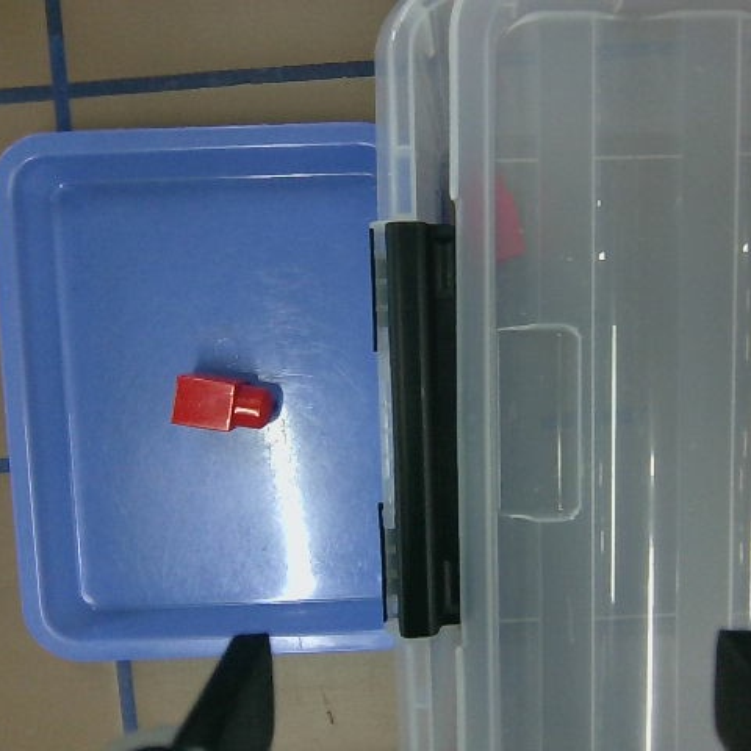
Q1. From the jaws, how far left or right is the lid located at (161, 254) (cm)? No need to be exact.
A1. Should be 20 cm left.

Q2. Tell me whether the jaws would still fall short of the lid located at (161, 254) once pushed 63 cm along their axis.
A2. no

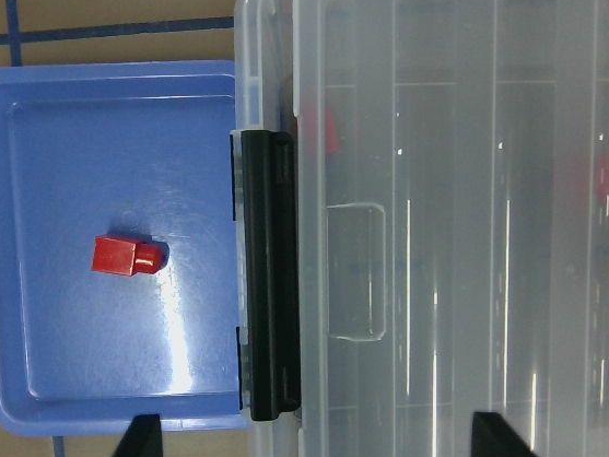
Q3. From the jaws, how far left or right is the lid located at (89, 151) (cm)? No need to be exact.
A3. Should be 19 cm left.

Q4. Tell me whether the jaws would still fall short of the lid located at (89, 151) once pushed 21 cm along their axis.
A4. yes

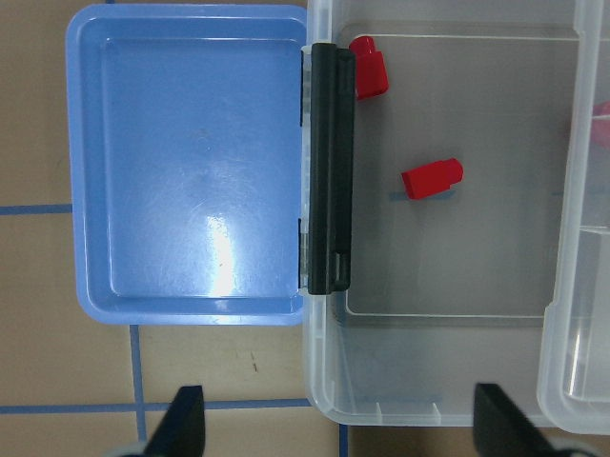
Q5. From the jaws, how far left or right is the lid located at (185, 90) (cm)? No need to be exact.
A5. Should be 15 cm left.

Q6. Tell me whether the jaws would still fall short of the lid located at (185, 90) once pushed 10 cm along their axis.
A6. yes

